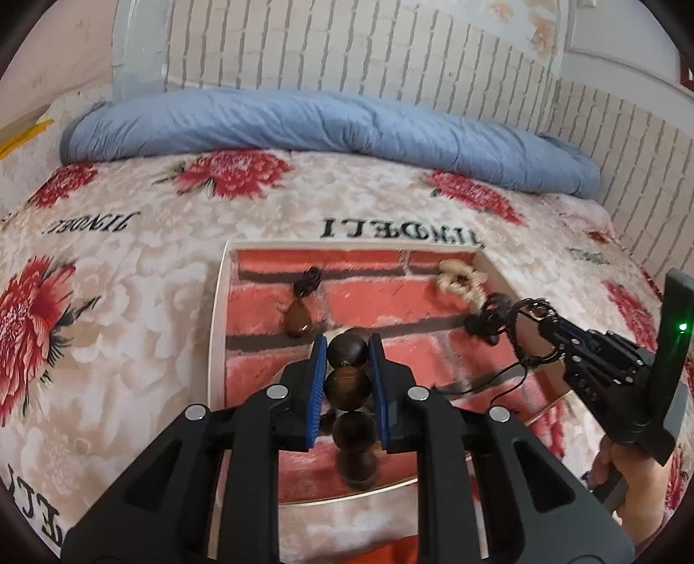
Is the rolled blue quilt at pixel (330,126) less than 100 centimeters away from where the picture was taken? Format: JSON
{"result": true}
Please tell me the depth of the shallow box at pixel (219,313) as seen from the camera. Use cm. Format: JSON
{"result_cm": 20.4}
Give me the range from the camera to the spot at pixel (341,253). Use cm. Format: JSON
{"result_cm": 30.4}
